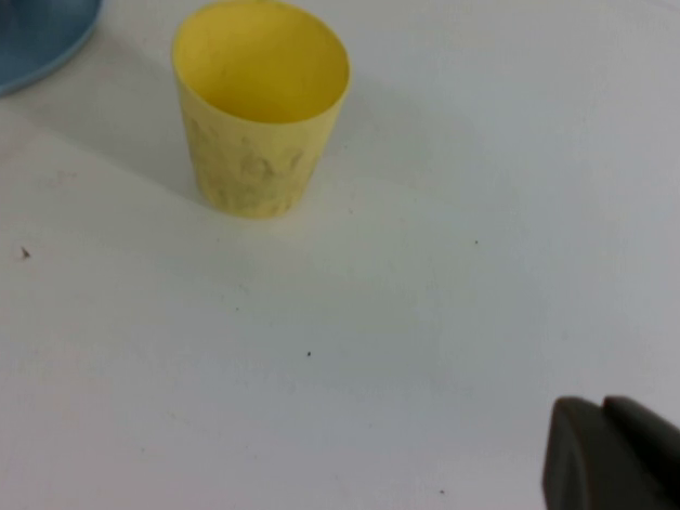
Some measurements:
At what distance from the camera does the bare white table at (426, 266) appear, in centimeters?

34.7 cm.

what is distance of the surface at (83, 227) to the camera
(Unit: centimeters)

32.0 cm.

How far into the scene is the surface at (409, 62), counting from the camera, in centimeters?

43.2 cm.

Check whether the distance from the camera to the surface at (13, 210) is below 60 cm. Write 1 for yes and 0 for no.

1

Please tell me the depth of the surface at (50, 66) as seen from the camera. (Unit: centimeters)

36.1 cm.

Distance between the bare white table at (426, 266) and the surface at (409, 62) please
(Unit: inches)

6.2 in.

